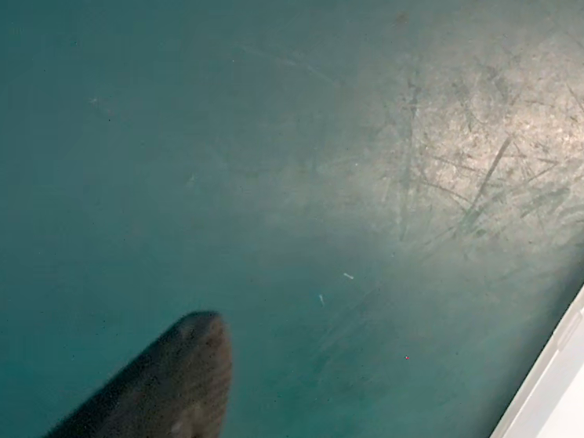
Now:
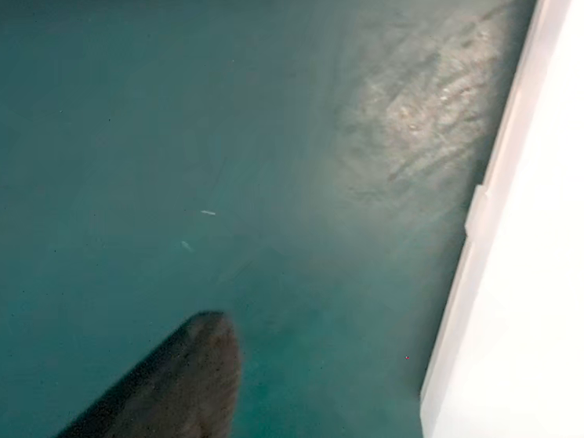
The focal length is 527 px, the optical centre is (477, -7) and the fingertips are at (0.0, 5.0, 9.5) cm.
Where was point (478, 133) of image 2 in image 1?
[580, 256]
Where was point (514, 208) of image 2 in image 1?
out of view
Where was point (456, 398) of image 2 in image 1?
out of view
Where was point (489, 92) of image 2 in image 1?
out of view
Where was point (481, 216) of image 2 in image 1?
[573, 331]
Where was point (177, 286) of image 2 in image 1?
[300, 328]
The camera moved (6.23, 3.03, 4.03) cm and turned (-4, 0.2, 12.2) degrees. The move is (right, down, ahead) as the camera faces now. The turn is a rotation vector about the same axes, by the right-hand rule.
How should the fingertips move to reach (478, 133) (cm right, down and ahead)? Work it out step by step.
In image 1: (580, 256)
Lens distortion: small
Without the rotation = (580, 256) rotated by (4, -0.2, -12.2) degrees = (623, 185)
Shift in x = 623 − 478 = 145 px
Pixels from centre = 623 − 477 = 146 px
Depth = (focal length × move right − pixels from centre × move ahead) ÷ shift = (527 × 6.23 − 146 × 4.03) ÷ 145 = (3283.21 − 588.38) ÷ 145 = 2694.83 ÷ 145 = 18.6 cm
Right of the camera ≈ 0.0 cm
Down from the camera ≈ 4.6 cm
From the fingertips = (right, down, depth) − fingertips = (0.0, 4.6, 18.6) − (0.0, 5.0, 9.5) = (0.0, -0.4, 9.1) cm
Between the fingers? no
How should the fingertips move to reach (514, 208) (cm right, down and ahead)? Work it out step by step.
In image 1: out of view, so can't triangulate
Depth by eye ≈ 17.3 cm
Right of the camera ≈ 1.2 cm
Down from the camera ≈ 6.6 cm
From the fingertips = (right, down, depth) − fingertips = (1.2, 6.6, 17.3) − (0.0, 5.0, 9.5) = (1.2, 1.6, 7.8) cm
Between the fingers? no
